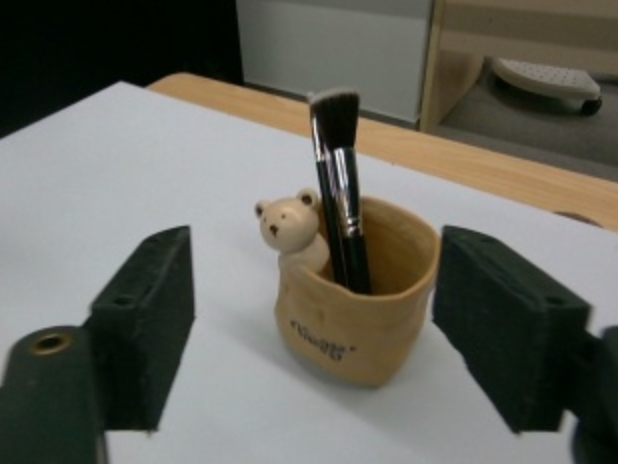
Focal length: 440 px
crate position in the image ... not visible
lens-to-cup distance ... 8.0 inches
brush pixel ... (341, 191)
